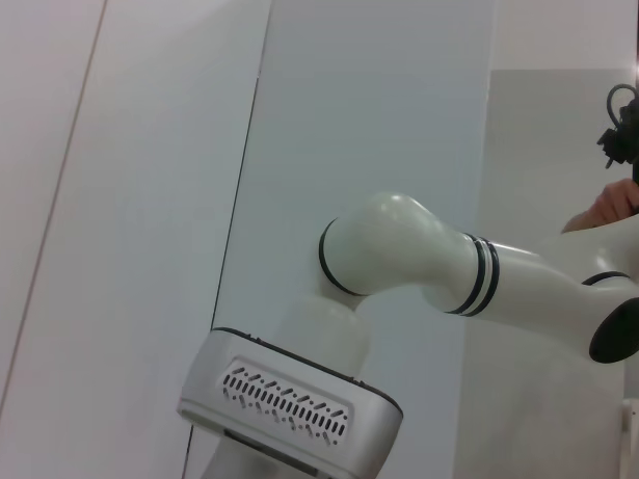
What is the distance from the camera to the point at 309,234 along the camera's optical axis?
993 mm

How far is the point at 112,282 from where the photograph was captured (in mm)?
731

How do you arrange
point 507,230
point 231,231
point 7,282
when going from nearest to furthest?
point 7,282, point 231,231, point 507,230

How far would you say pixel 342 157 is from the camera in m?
1.020

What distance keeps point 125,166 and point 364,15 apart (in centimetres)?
54.4

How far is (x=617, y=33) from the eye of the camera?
6.437 ft

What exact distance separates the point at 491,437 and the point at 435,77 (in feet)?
3.068

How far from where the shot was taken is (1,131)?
0.563 metres

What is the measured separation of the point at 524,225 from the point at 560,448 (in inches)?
24.16

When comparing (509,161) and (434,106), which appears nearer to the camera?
(434,106)

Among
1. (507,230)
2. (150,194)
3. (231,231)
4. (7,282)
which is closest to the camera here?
(7,282)

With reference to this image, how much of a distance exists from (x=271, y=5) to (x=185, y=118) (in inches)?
14.07

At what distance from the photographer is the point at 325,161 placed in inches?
40.19

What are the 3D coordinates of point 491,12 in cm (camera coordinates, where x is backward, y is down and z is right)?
(-105.6, -37.3, 28.3)

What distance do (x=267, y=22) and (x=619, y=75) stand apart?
1295mm

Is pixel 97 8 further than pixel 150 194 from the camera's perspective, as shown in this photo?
No

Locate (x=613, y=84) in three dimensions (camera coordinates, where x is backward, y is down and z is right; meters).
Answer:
(-1.922, -0.462, 0.875)

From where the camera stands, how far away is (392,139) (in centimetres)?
101.8

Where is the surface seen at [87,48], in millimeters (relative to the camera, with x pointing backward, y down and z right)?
(-667, -201, -243)

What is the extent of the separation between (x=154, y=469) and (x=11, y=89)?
53.0cm

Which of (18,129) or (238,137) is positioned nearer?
(18,129)

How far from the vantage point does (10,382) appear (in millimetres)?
596

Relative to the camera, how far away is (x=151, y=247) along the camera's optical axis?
80.2 cm
